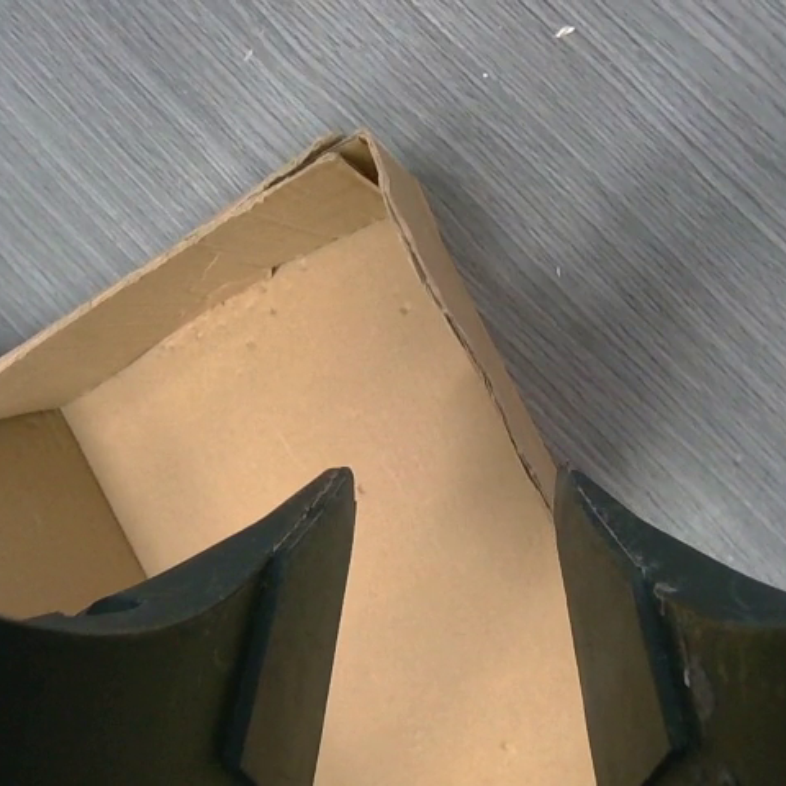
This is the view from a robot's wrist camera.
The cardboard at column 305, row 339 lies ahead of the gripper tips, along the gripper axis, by 88 mm.
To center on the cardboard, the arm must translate left.
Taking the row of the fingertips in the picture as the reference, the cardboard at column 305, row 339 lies above it.
